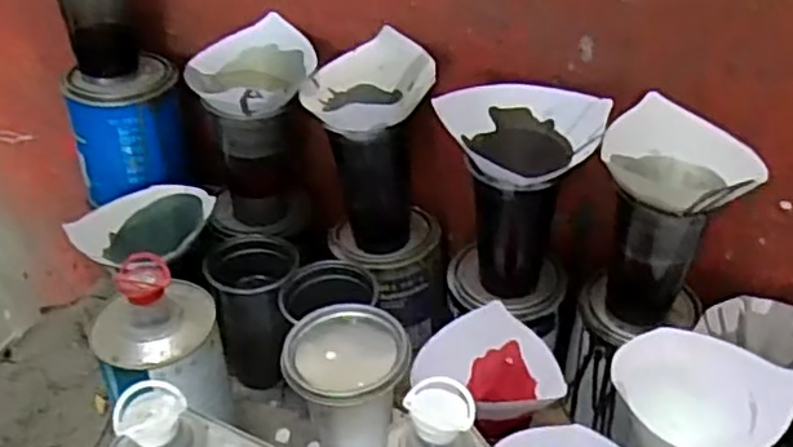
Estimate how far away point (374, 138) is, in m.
0.662
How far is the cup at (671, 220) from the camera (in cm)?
63.2
